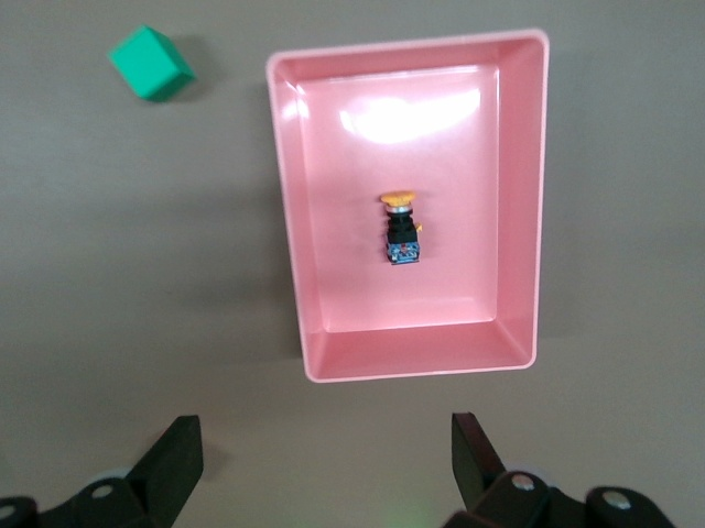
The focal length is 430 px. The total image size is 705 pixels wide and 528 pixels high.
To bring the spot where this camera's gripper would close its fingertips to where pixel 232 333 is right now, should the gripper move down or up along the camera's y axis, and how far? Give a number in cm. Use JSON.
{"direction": "down", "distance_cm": 2.8}

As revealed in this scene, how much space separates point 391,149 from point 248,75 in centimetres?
17.4

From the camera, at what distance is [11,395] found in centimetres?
58.2

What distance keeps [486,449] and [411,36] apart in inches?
17.08

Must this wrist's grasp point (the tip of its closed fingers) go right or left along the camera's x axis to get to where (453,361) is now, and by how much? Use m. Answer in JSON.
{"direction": "right", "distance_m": 0.120}

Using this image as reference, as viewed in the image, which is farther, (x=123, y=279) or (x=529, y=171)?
(x=123, y=279)

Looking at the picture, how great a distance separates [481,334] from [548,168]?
0.206m

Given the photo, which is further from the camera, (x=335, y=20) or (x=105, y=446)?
(x=105, y=446)

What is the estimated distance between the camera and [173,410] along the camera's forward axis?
1.915 feet

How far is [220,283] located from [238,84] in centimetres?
23.3

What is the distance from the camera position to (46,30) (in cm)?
44.8

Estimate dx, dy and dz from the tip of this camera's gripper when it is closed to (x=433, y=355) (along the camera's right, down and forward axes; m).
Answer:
(0.100, 0.043, 0.320)

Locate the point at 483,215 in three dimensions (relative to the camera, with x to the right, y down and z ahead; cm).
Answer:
(14.9, -5.9, 49.6)

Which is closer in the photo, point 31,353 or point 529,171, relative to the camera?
point 529,171

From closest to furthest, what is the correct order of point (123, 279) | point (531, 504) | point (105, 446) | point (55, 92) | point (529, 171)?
1. point (531, 504)
2. point (529, 171)
3. point (55, 92)
4. point (123, 279)
5. point (105, 446)

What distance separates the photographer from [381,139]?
18.65 inches

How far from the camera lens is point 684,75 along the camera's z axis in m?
0.446

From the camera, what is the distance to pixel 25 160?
488mm

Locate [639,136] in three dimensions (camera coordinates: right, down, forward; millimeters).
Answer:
(313, -142, 465)

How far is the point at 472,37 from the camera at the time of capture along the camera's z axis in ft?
1.216

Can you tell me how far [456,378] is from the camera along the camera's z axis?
1.837ft

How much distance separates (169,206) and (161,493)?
43.7 cm

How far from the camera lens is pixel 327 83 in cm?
45.7

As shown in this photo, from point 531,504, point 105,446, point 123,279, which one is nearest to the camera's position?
point 531,504

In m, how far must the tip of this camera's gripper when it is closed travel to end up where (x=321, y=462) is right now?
0.493

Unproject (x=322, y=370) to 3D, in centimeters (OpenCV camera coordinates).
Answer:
(-3.7, 11.6, 47.5)

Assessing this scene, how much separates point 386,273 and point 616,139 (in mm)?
297
